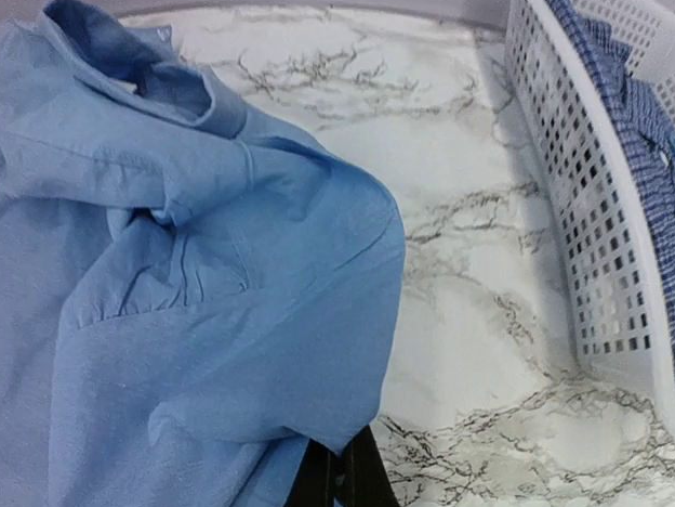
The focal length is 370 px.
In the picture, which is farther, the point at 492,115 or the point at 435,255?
the point at 492,115

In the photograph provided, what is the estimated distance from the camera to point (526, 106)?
256 millimetres

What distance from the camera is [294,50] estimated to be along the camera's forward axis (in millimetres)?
273

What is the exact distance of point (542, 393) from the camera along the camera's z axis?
0.21 m

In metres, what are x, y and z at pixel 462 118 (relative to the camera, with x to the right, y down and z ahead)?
(0.097, -0.104, 0.265)

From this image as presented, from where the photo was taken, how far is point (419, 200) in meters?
0.24

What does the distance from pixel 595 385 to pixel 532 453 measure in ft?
0.23

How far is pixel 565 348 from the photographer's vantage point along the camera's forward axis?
0.716 feet

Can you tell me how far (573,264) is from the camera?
0.696 ft

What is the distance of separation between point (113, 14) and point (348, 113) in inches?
11.34

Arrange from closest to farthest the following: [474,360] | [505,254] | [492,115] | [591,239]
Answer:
[591,239], [474,360], [505,254], [492,115]

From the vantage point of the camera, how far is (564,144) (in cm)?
20.2

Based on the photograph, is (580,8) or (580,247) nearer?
(580,247)

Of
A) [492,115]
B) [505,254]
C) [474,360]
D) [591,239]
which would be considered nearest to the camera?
[591,239]

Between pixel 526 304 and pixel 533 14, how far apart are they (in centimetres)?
19.8

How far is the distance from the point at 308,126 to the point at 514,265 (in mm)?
171

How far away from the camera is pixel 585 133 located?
171 millimetres

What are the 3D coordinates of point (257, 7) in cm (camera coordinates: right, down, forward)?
(-7.3, -23.0, 29.0)

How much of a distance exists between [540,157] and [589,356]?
14.8 cm

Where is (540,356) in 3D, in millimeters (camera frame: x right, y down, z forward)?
(134, 68, 215)

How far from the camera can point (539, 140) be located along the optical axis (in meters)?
0.24

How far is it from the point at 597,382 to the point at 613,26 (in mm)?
321
